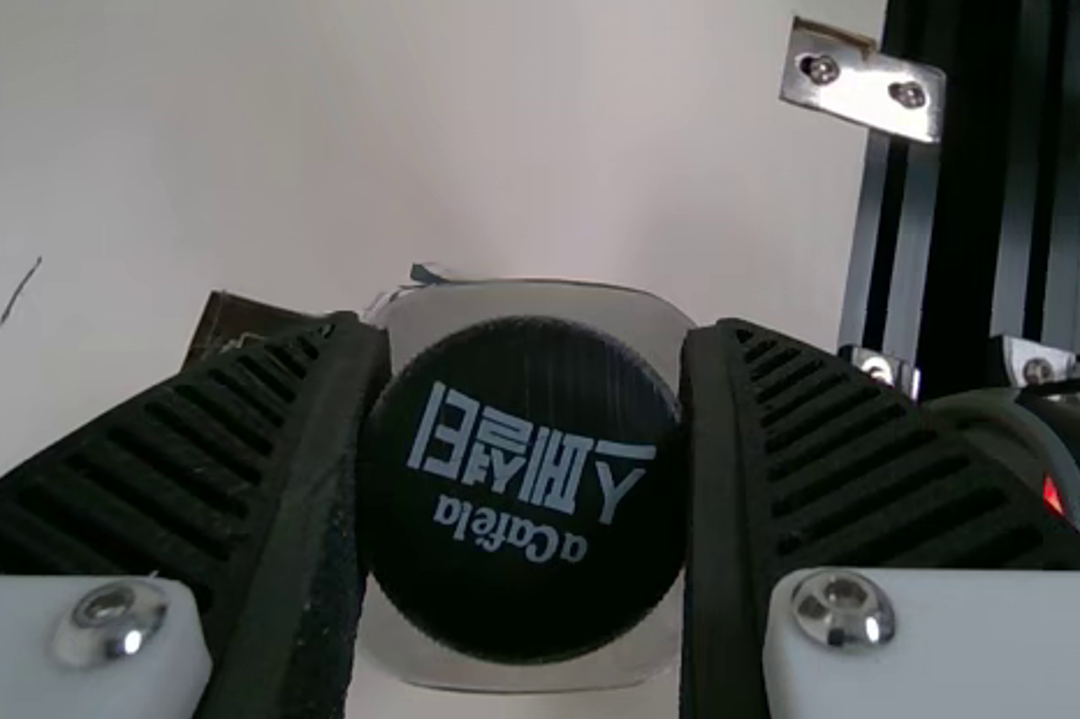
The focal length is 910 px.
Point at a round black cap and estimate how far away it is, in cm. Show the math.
Location: (522, 458)
Edges: (522, 318), (522, 662)
Size in pixels = 662 - 318 = 344 px
Physical size ≈ 3.9 cm
Distance = focal length · physical size / size in pixels = 910 · 3.9 / 344 = 10.3 cm
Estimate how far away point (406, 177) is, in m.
0.322
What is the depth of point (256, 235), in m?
0.307
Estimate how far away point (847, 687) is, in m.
0.062
